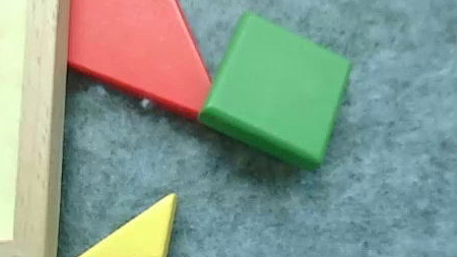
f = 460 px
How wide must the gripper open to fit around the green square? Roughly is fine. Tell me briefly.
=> The green square: about 34 millimeters.
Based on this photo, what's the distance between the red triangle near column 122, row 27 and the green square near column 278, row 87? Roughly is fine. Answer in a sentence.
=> I'd say 52 millimeters.
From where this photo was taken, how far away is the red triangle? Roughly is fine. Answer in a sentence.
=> The depth is 141 millimeters.
